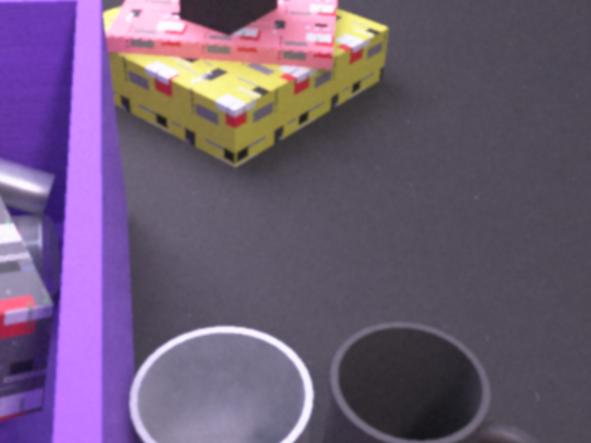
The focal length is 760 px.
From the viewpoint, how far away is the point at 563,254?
1.843 feet

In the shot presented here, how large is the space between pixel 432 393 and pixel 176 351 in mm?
124

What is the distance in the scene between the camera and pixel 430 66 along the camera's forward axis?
79.5 cm

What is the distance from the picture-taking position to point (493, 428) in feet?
1.040

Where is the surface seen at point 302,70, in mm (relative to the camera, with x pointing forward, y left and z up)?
(654, -6, 129)

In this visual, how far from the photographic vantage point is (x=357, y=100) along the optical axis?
0.730m

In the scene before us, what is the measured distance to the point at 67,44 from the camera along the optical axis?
0.478 meters

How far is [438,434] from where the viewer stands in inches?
14.56

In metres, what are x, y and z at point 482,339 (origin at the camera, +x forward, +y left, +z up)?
(0.490, -0.122, -0.077)

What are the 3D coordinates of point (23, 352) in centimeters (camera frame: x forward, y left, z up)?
(34.8, 12.3, -6.0)

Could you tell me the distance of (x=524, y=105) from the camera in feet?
2.425

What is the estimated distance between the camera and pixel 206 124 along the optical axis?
2.061 feet

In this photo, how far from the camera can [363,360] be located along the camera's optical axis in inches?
13.69
